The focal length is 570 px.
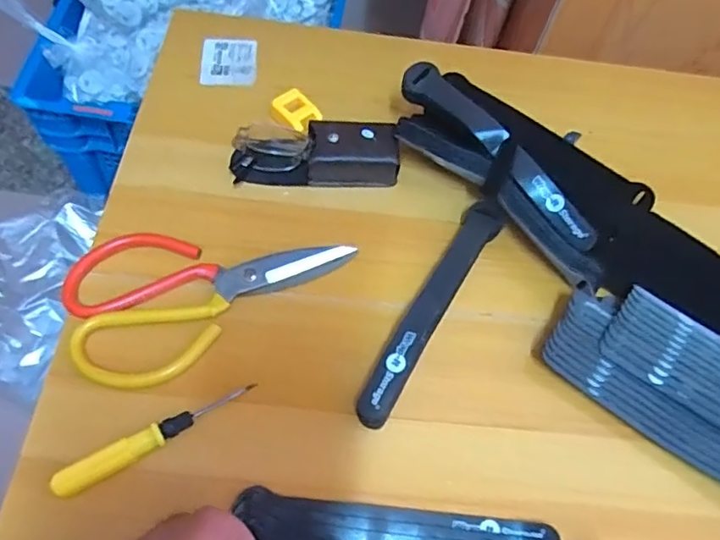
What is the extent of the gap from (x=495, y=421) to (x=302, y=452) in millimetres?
135

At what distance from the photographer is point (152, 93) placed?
0.506m

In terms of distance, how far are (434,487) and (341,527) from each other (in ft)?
0.216

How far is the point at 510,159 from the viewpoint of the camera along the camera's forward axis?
43.4 centimetres

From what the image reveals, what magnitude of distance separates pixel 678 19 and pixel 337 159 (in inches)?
17.10

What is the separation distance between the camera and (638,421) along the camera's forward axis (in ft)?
1.286

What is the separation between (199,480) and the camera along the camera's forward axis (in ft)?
1.181

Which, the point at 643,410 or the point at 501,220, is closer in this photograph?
the point at 643,410

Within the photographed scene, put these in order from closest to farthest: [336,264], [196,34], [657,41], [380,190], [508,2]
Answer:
[336,264] < [380,190] < [196,34] < [657,41] < [508,2]

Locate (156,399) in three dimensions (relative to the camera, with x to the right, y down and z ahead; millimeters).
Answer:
(-134, 85, 377)

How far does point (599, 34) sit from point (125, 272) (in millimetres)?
547

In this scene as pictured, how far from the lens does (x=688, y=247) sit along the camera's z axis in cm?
46.1

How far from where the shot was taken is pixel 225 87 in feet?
1.718

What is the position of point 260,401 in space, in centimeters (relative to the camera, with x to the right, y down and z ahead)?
(-6.6, 8.7, 37.8)

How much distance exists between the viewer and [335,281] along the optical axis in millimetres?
430

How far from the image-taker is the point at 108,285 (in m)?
0.433

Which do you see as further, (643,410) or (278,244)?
(278,244)

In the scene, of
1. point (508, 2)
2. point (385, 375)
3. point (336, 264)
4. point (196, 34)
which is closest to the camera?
point (385, 375)

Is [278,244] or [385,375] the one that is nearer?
[385,375]

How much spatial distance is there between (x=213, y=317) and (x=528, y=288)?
241mm

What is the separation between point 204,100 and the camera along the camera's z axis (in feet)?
1.684

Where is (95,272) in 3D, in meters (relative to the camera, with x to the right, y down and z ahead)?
(-0.198, 0.002, 0.427)

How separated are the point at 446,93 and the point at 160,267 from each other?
0.269m
